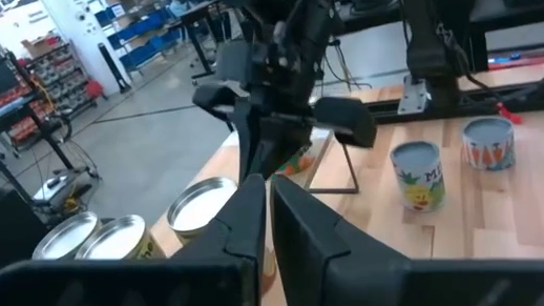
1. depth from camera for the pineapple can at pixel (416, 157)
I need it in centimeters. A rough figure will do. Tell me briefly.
Measured from the camera, the pineapple can at pixel (416, 157) is 48 cm away.
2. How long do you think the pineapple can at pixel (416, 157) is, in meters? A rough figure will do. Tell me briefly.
End to end, the pineapple can at pixel (416, 157) spans about 0.10 m.
